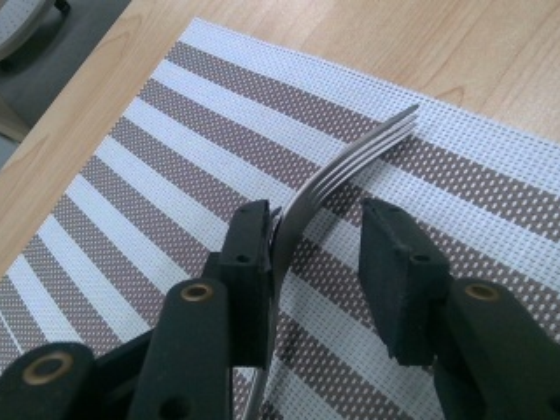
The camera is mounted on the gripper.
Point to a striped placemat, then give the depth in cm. (125,175), 16.5 centimetres
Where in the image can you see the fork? (343,172)
